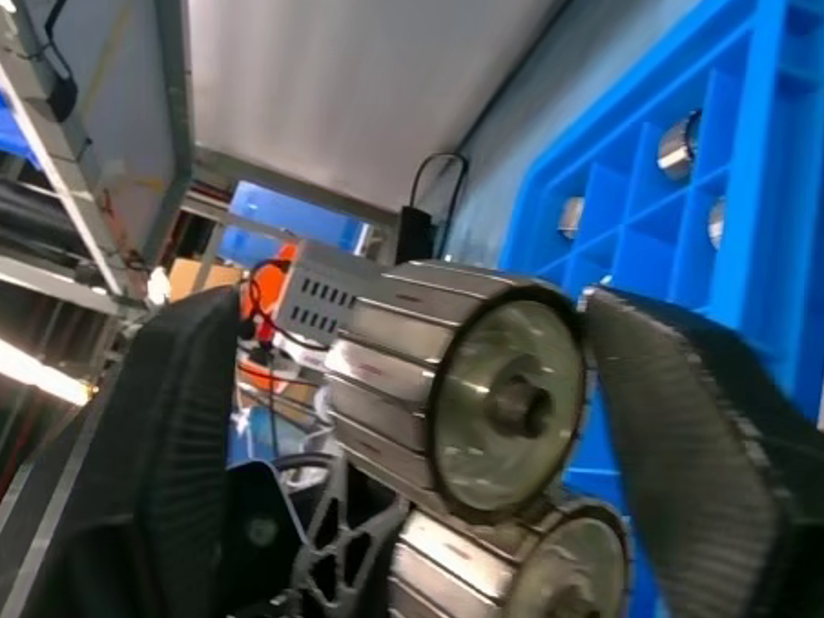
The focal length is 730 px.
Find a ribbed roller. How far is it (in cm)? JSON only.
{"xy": [463, 385], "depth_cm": 9.8}
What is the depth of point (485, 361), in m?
0.099
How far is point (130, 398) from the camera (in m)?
0.075
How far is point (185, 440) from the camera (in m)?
0.074
